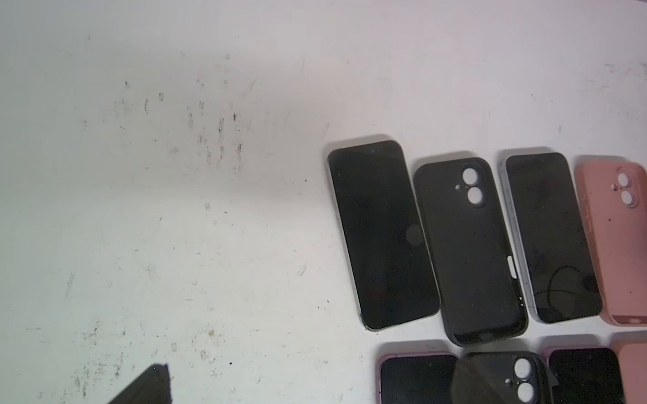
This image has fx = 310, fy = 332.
(1) Answer this for the image: point (600, 337) closer to the camera than point (89, 334)? Write 1 for yes and 0 for no.
Solution: 0
(2) Report the depth value at point (137, 73).
Solution: 0.264 meters
(3) which is deeper point (546, 224) or point (126, 335)
Solution: Point (546, 224)
